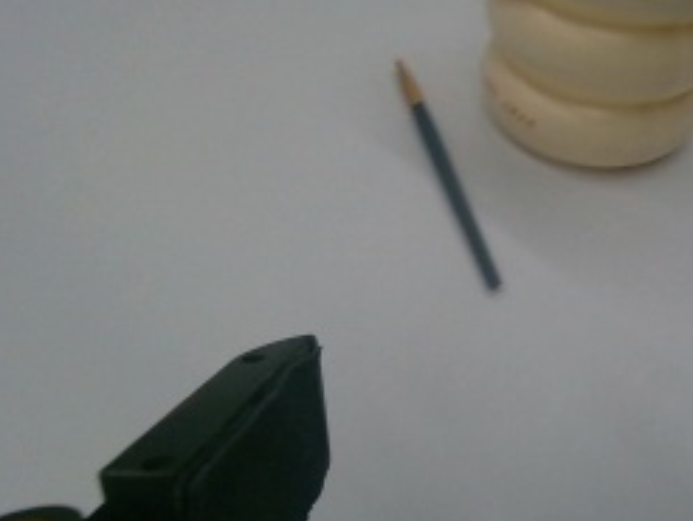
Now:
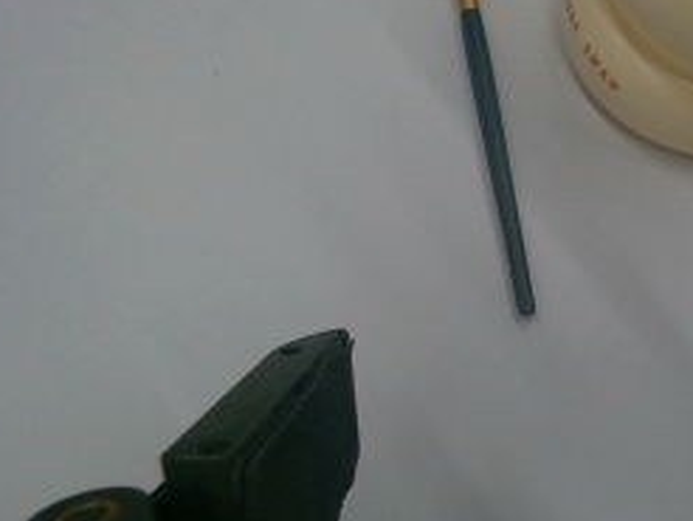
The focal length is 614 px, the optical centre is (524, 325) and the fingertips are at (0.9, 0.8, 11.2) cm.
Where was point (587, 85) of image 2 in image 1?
[515, 136]
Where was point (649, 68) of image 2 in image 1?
[551, 103]
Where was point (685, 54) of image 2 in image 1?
[572, 81]
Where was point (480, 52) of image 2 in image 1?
[429, 130]
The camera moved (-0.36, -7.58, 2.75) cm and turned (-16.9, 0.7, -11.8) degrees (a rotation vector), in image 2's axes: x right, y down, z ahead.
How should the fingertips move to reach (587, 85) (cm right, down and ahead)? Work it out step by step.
Same point in image 1: (515, 136)
Lens distortion: small
Corrected for the turn = (515, 136) rotated by (16.9, -0.7, 11.8) degrees = (571, -86)
Disparity in y = -86 - 85 = -171 px
Pixels from centre = -86 - 325 = -411 px
Depth = (focal length * move down - pixels from centre * move ahead) / disparity = (614 * (-7.58) - (-411) * 2.75) / (-171) = (-4654.12 - (-1130.25)) / (-171) = -3523.87 / (-171) = 20.6 cm
Right of the camera = (x - centre x) * depth / focal length = (587 - 524) * 20.6 / 614 = 2.1 cm
Down from the camera = (y - centre y) * depth / focal length = (85 - 325) * 20.6 / 614 = -8.1 cm
From the fingertips = (right, down, depth) - fingertips = (2.1, -8.1, 20.6) - (0.9, 0.8, 11.2) = (1.2, -8.9, 9.4) cm
Between the fingers? no
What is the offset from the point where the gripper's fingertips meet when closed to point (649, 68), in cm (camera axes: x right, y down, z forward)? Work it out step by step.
Same point in image 1: (551, 103)
Lens distortion: small
Corrected for the turn = (551, 103) rotated by (16.9, -0.7, 11.8) degrees = (621, -120)
Disparity in y = -120 - 68 = -188 px
Pixels from centre = -120 - 325 = -445 px
Depth = (focal length * move down - pixels from centre * move ahead) / disparity = (614 * (-7.58) - (-445) * 2.75) / (-188) = (-4654.12 - (-1223.75)) / (-188) = -3430.37 / (-188) = 18.2 cm
Right of the camera = (x - centre x) * depth / focal length = (649 - 524) * 18.2 / 614 = 3.7 cm
Down from the camera = (y - centre y) * depth / focal length = (68 - 325) * 18.2 / 614 = -7.6 cm
From the fingertips = (right, down, depth) - fingertips = (3.7, -7.6, 18.2) - (0.9, 0.8, 11.2) = (2.8, -8.4, 7.0) cm
Between the fingers? no
